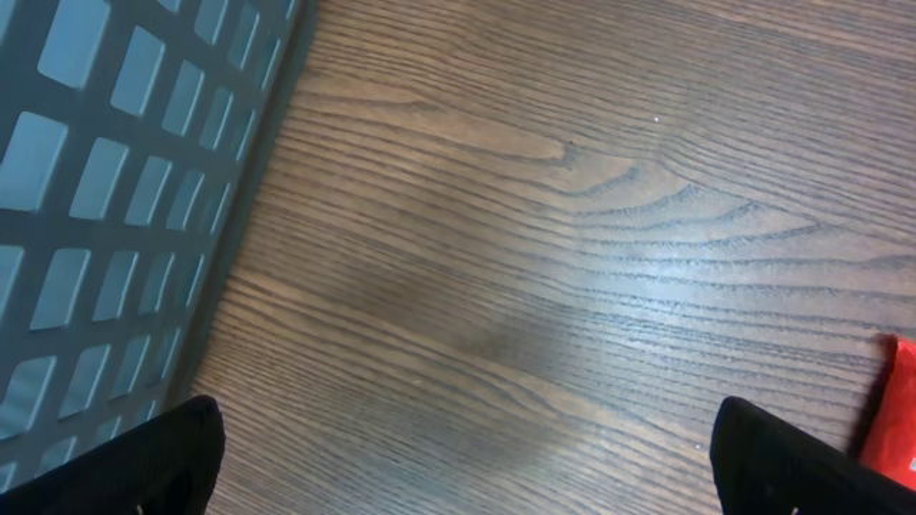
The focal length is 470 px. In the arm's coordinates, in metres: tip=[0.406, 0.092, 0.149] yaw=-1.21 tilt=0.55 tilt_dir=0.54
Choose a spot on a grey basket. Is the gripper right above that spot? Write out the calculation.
Grey basket: at (148, 83)
Where the gripper would land: (489, 345)
Offset right in the picture ≈ -0.103 m
Offset up in the picture ≈ 0.093 m
Picture right, in the arm's axes = (cos(yaw), sin(yaw)) = (cos(-1.21), sin(-1.21)) = (0.353, -0.936)
Picture up, in the arm's axes = (-sin(yaw), cos(yaw)) = (0.936, 0.353)
Move = offset right × picture right + offset up × picture up = -0.103 × (0.353, -0.936) + 0.093 × (0.936, 0.353) = (0.051, 0.129) m
Goal = tip + move = (0.406, 0.092) + (0.051, 0.129) = (0.457, 0.221) m
Distance to move = √(0.051² + 0.129²) = 0.139 m
Lined up (within 0.02 m)? 0.139 ≥ 0.02, so no
